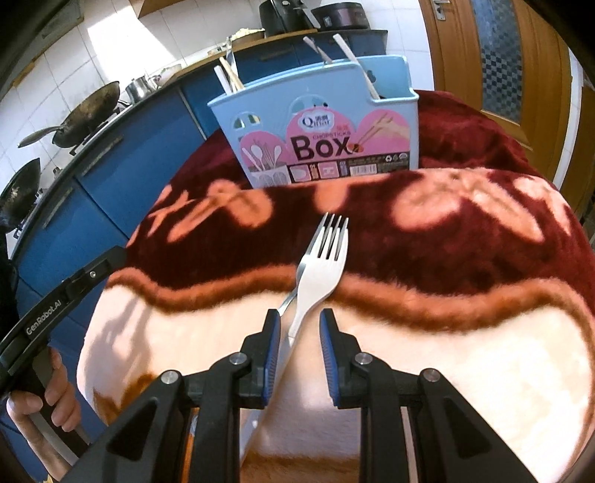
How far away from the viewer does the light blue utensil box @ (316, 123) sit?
About 17cm
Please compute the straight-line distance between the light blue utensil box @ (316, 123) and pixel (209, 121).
About 58cm
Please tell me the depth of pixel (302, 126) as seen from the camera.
About 17cm
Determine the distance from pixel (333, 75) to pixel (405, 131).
About 8cm
